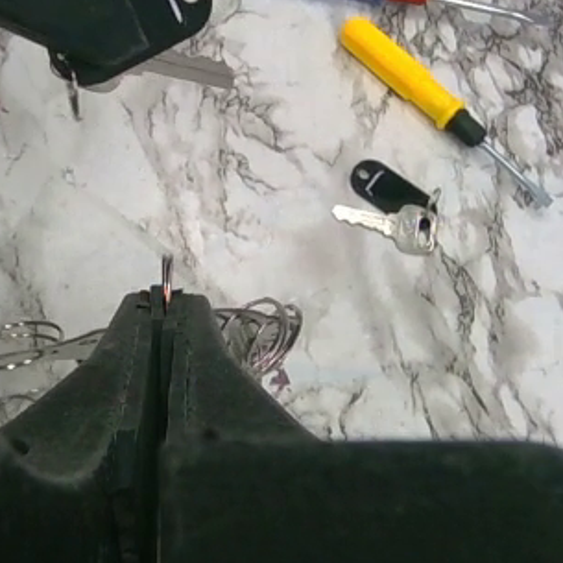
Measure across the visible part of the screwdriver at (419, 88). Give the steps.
Real size ~ 14.7 cm
Edge pixels: (344, 24), (550, 200)
Size in pixels = sqrt((550 - 344)**2 + (200 - 24)**2) = 271 px
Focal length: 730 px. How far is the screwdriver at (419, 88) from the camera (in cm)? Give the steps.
Depth = focal length * real size / size in pixels = 730 * 14.7 / 271 = 39.6 cm
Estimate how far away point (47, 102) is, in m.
0.380
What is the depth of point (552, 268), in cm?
36.8
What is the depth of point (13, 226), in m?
0.347
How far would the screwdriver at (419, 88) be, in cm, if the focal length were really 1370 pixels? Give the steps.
Depth = focal length * real size / size in pixels = 1370 * 14.7 / 271 = 74.3 cm
